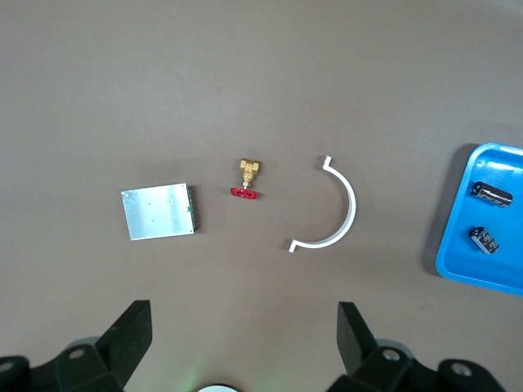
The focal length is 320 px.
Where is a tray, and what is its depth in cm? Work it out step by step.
Pixel: (498, 273)
Edge pixels: (478, 146), (478, 286)
Size in pixels = 286 - 146 = 140 px
Actual size: about 26.3 cm
Depth = focal length * actual size / size in pixels = 320 * 26.3 / 140 = 60.1 cm
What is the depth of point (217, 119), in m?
0.61
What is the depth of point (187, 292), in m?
0.67
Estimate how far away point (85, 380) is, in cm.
9.3
